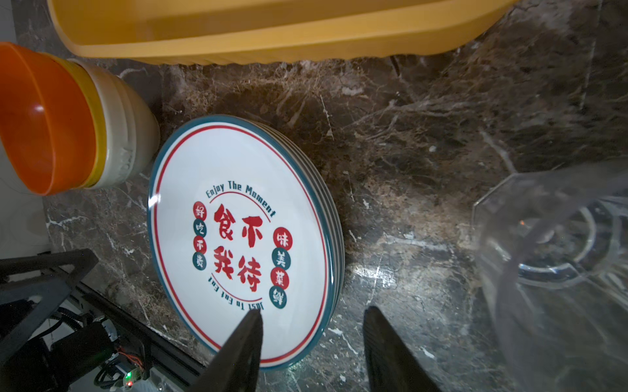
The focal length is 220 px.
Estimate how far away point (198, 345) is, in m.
0.290
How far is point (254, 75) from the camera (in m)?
0.196
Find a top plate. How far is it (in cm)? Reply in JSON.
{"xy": [238, 229], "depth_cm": 20.1}
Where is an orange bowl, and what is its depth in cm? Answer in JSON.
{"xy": [60, 149], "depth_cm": 16.6}
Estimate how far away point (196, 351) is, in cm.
29.3
